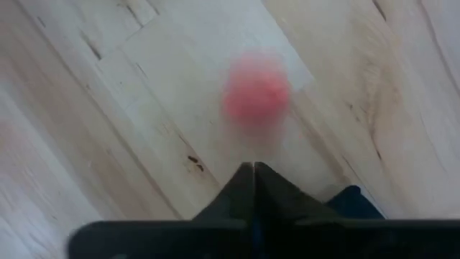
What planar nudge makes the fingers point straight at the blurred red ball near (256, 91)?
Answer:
right: 0.2 cm; up: 3.3 cm
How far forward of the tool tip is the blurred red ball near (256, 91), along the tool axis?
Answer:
approx. 2.1 cm
